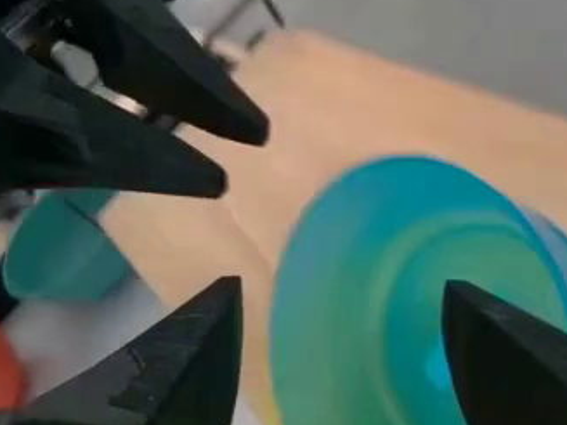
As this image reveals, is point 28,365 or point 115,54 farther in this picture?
point 28,365

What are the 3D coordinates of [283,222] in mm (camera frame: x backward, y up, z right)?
(-306, -6, 0)

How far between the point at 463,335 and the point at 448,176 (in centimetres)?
11.8

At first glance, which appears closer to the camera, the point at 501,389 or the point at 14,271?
the point at 501,389

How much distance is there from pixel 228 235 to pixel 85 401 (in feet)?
0.856

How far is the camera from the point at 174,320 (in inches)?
3.35

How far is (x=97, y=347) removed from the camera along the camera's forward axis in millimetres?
558

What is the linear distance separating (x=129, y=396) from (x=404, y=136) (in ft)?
0.823

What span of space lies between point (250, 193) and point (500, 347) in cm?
25.7

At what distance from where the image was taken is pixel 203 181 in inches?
6.42

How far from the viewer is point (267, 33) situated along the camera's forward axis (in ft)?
1.324

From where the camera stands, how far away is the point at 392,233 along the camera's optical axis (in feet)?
0.726

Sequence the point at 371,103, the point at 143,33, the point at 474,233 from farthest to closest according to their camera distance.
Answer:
1. the point at 371,103
2. the point at 474,233
3. the point at 143,33

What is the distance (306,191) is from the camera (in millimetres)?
308

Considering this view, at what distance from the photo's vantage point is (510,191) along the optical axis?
0.807 feet

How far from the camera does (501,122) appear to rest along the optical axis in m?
0.265

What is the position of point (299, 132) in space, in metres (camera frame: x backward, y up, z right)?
(-0.335, 0.048, 0.009)

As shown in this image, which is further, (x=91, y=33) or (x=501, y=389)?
(x=91, y=33)

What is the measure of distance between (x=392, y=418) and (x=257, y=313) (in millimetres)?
92

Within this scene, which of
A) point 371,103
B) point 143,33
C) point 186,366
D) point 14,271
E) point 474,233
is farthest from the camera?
point 14,271

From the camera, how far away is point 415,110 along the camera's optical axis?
0.975 ft

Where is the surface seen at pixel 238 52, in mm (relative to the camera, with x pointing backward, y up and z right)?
(-408, 116, -33)

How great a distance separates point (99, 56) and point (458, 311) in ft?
0.426
